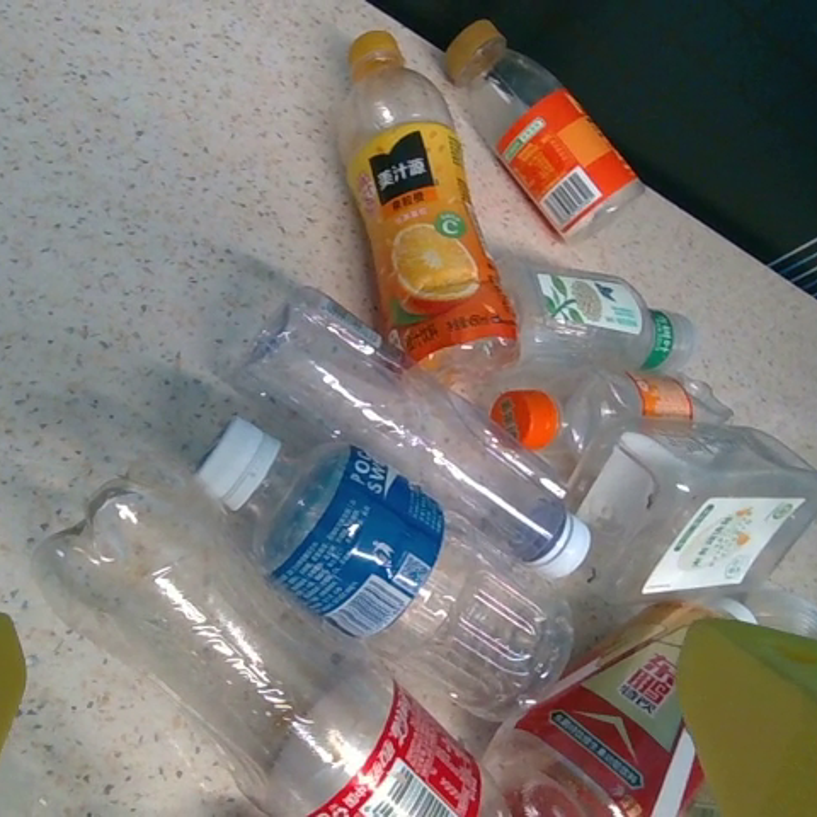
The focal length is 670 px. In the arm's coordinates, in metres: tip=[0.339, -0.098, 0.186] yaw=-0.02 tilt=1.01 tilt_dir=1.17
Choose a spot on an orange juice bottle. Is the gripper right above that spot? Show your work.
Orange juice bottle: at (446, 310)
Spot straight below the gripper: (95, 686)
Error right in the image ≈ 0.119 m
Error up in the image ≈ 0.161 m
Image right, in the arm's axes = (cos(yaw), sin(yaw)) = (cos(-0.02), sin(-0.02)) = (1.000, -0.020)
Image up, in the arm's axes = (-sin(yaw), cos(yaw)) = (0.020, 1.000)
Move = error right × image right + error up × image up = 0.119 × (1.000, -0.020) + 0.161 × (0.020, 1.000) = (0.122, 0.159) m
New position = tip + move = (0.339, -0.098) + (0.122, 0.159) = (0.461, 0.061) m
Distance to move = √(0.122² + 0.159²) = 0.200 m
Lined up (within 0.02 m)? 0.200 ≥ 0.02, so no
